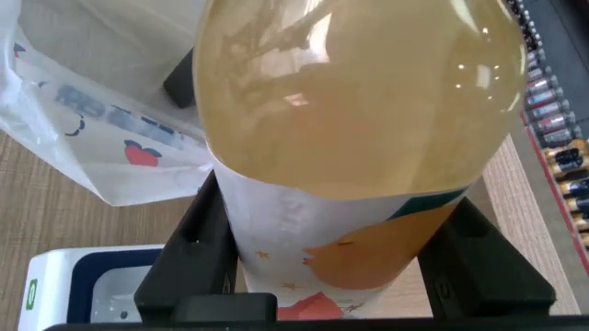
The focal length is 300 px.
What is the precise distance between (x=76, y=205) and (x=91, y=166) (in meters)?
0.061

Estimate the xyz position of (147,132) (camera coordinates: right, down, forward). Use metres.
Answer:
(-0.127, -0.028, 0.262)

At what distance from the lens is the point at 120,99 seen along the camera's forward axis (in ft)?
0.883

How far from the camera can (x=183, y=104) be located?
1.077 feet

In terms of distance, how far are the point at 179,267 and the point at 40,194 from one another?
0.222 metres

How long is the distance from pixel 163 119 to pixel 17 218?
14.4 centimetres

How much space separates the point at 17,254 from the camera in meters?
0.208

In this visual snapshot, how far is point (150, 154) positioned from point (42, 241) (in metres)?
0.098

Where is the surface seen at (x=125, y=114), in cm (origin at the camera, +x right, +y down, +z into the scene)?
(-14.2, -4.3, 25.2)

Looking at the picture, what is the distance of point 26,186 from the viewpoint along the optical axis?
0.220m

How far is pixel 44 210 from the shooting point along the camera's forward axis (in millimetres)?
224

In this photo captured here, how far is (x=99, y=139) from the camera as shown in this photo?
0.732 feet

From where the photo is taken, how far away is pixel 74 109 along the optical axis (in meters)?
0.221

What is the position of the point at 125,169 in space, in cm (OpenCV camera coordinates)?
(-12.5, 0.4, 22.4)

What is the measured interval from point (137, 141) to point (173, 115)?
0.084 m

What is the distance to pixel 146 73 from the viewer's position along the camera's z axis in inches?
12.35

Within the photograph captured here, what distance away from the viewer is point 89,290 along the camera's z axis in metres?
0.210
